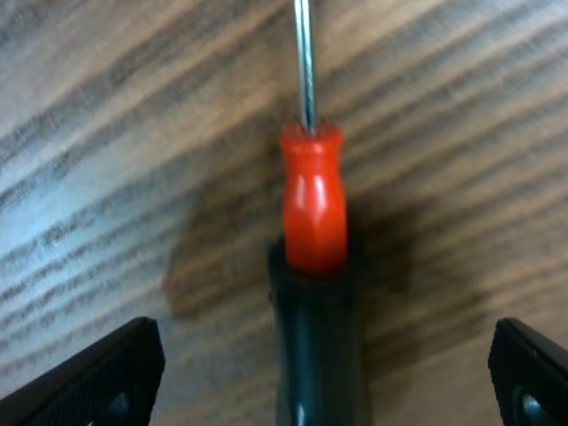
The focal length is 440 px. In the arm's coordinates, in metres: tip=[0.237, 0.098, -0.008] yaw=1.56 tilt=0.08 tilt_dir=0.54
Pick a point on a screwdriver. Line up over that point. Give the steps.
Screwdriver: at (312, 209)
Spot straight below the gripper: (325, 338)
Gap right in the image ≈ -0.002 m
Gap up in the image ≈ 0.038 m
Image right, in the arm's axes = (cos(yaw), sin(yaw)) = (cos(1.56), sin(1.56)) = (0.011, 1.000)
Image up, in the arm's axes = (-sin(yaw), cos(yaw)) = (-1.000, 0.011)
Move = gap right · image right + gap up · image up = -0.002 · (0.011, 1.000) + 0.038 · (-1.000, 0.011) = (-0.038, -0.002) m
Target = tip + move = (0.237, 0.098) + (-0.038, -0.002) = (0.199, 0.096) m
Length of the move = √((-0.038)² + (-0.002)²) = 0.038 m
Already lined up (within 0.02 m)? 0.038 ≥ 0.02, so no
